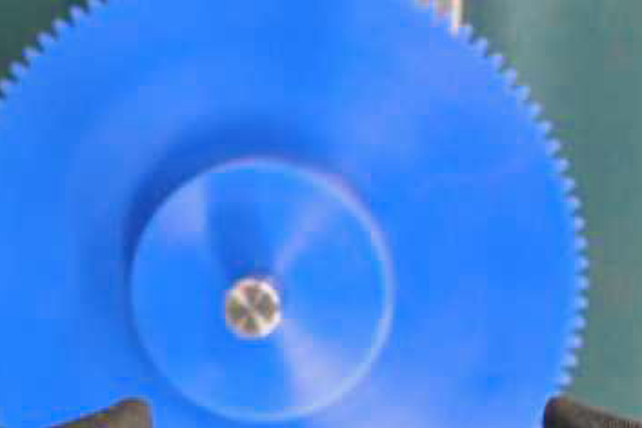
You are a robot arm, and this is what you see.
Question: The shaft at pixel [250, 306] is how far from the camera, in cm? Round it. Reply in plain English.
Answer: The depth of the shaft at pixel [250, 306] is 26 cm.

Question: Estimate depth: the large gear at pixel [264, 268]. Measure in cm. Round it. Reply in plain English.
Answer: Relative to the camera, the large gear at pixel [264, 268] sits at a depth of 27 cm.

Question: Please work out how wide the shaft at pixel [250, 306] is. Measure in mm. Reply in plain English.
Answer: To grasp the shaft at pixel [250, 306], the gripper must open about 12 mm.

